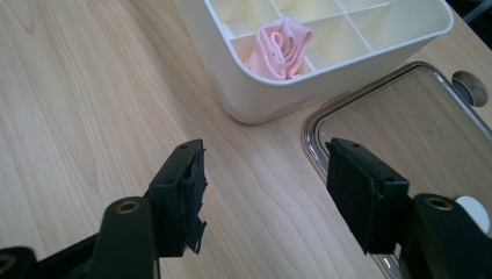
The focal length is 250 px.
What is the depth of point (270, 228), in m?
0.194
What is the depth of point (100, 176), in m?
0.181
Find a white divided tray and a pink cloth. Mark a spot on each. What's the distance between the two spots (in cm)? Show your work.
White divided tray: pixel (369, 31), depth ≈ 27.3 cm
Pink cloth: pixel (282, 40), depth ≈ 18.9 cm
Difference in the image plane ≈ 11.5 cm
Depth difference = 27.3 - 18.9 = 8.4 cm
Total distance = sqrt(difference in the image plane^2 + depth difference^2) = sqrt(11.5^2 + 8.4^2) = 14.2 cm
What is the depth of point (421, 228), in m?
0.060
